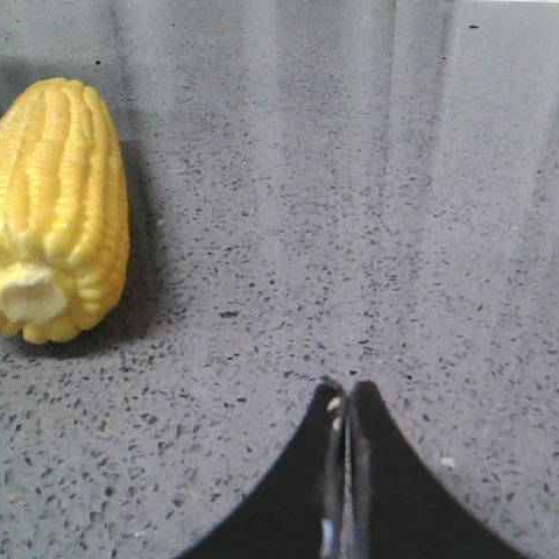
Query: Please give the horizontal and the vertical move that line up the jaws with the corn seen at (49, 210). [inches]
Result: 3.4 inches to the left, 1.1 inches up.
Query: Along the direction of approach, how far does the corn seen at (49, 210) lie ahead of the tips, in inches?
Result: Approximately 2.5 inches.
